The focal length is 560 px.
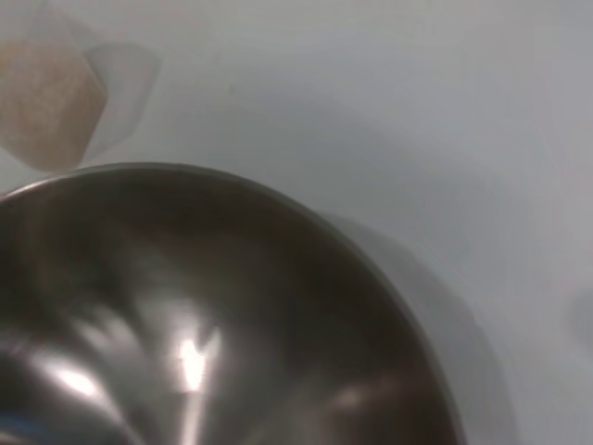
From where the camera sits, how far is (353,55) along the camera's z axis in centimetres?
32.7

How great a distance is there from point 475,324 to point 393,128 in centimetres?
11.2

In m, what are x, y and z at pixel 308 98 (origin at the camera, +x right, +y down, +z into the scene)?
(0.003, -0.071, 0.318)

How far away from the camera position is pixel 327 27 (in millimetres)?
334

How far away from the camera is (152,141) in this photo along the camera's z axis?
1.036 feet

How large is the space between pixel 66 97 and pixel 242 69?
97 mm

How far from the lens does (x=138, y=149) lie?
1.032 feet

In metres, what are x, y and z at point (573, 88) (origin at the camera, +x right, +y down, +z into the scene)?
(0.147, -0.074, 0.309)

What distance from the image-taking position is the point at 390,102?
0.314 metres

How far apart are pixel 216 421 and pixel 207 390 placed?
0.048 feet

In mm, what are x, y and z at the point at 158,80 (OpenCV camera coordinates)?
(-84, -84, 330)

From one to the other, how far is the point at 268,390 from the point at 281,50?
0.192 metres

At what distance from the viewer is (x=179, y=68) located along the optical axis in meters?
0.332

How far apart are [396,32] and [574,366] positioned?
0.203m

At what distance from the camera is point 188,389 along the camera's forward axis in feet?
0.894

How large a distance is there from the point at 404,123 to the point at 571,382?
0.496 ft

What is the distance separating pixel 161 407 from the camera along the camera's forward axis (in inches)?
10.74

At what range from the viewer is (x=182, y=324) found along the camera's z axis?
0.274 m
